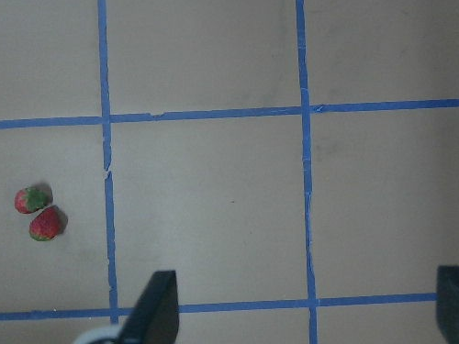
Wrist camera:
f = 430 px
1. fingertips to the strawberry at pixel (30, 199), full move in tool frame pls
Left by 11.7 inches / down by 2.5 inches / forward by 12.8 inches.
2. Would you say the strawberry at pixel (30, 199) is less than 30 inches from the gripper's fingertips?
Yes.
